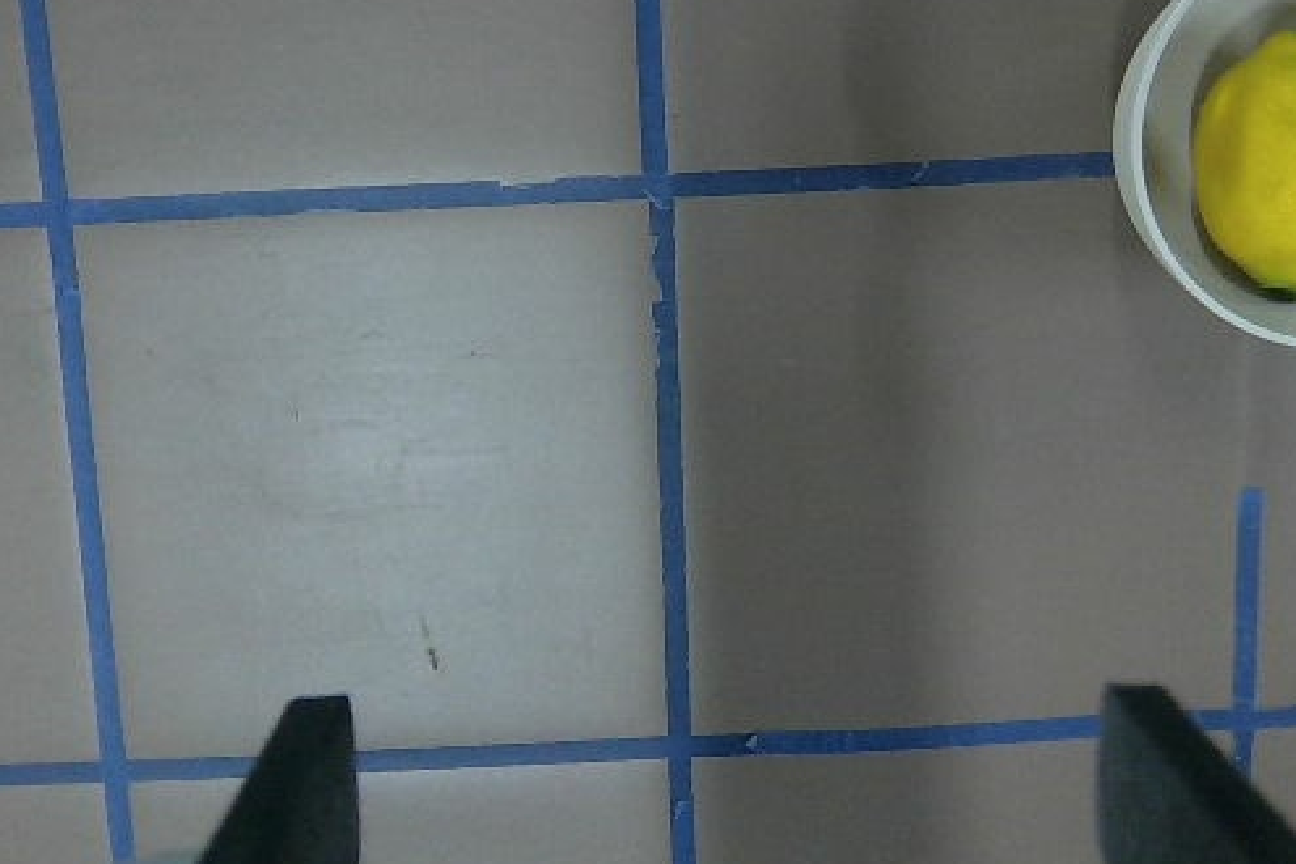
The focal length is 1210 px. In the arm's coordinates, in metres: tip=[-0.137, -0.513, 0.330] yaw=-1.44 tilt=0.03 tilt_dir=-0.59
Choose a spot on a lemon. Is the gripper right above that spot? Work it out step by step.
Lemon: pixel (1294, 161)
Going straight down, the gripper lands at: (645, 348)
Error right in the image: about 0.225 m
Error up in the image: about 0.071 m
Image right, in the arm's axes = (cos(yaw), sin(yaw)) = (cos(-1.44), sin(-1.44)) = (0.130, -0.991)
Image up, in the arm's axes = (-sin(yaw), cos(yaw)) = (0.991, 0.130)
Move = error right * image right + error up * image up = 0.225 * (0.130, -0.991) + 0.071 * (0.991, 0.130) = (0.100, -0.214) m
Target = tip + move = (-0.137, -0.513) + (0.100, -0.214) = (-0.037, -0.727) m
Distance to move = sqrt(0.100^2 + (-0.214)^2) = 0.236 m
Lined up (within 0.02 m)? 0.236 >= 0.02, so no
